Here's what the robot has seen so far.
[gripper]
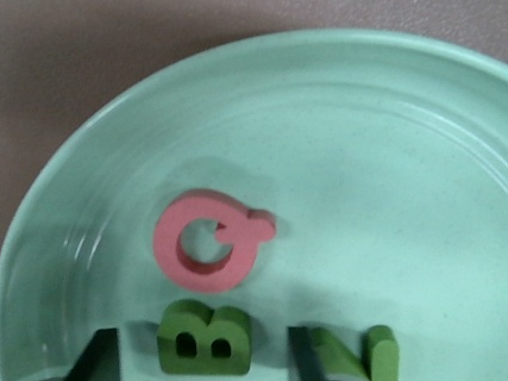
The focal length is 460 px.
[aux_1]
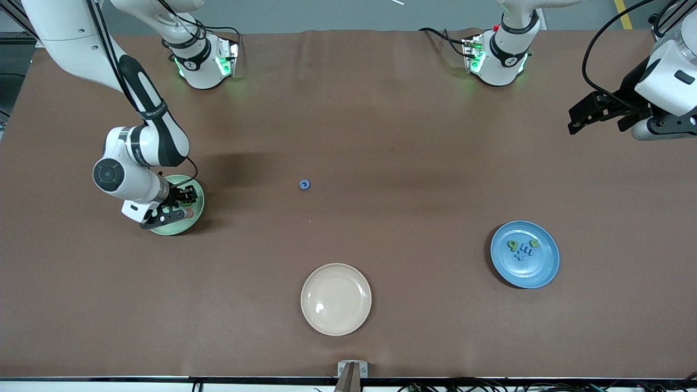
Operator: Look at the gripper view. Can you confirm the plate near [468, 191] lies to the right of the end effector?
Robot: Yes
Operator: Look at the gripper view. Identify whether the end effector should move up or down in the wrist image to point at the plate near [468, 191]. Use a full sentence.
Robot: To be aimed dead at the plate near [468, 191], I should move in my camera view up.
